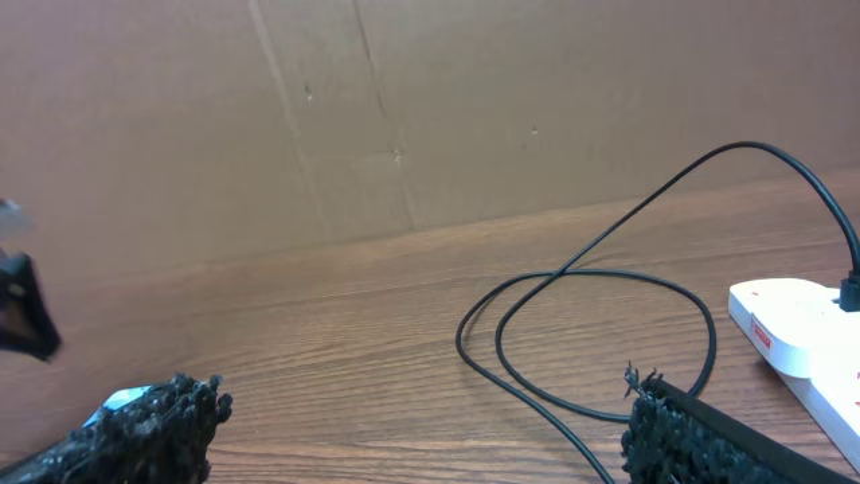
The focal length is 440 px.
Q: Where does the white adapter at (801,331) sit laterally compared with the fingertips? I need it in m.
A: Right 0.237 meters
Q: Tell me the along-axis distance from the gripper's tips to the white adapter at (801,331). I need it in m.
A: Roughly 0.155 meters
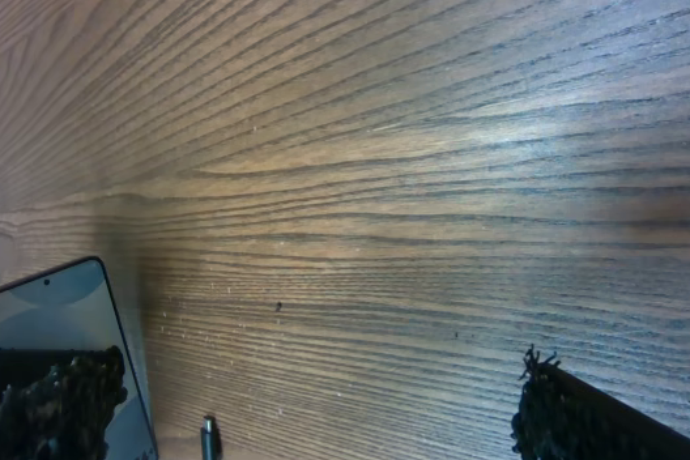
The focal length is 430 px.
Q: Where does the phone at (54,312) sit laterally compared with the fingertips? I need it in m.
A: Left 0.148 meters
Q: Tell me the along-axis distance from the gripper's tips to the phone at (54,312). I need it in m.
A: Roughly 0.119 meters
